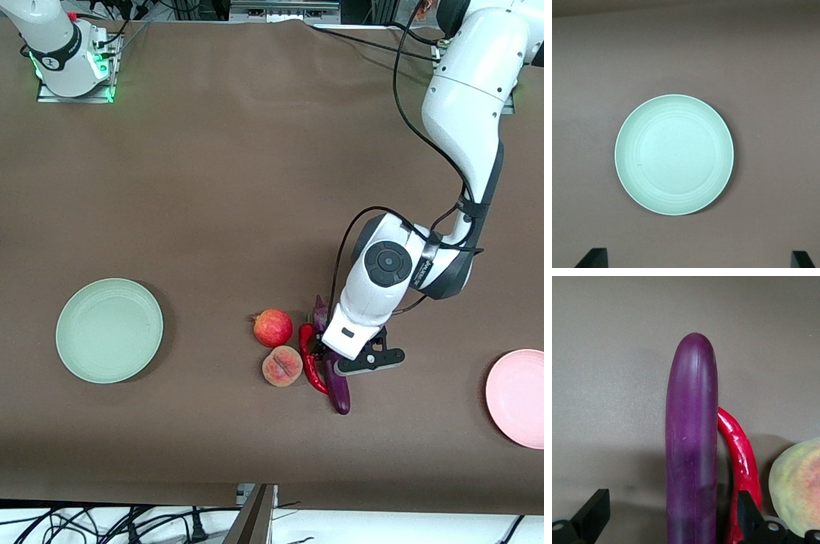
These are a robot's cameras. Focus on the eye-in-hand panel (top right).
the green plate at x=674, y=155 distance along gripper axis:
0.44 m
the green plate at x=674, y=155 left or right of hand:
left
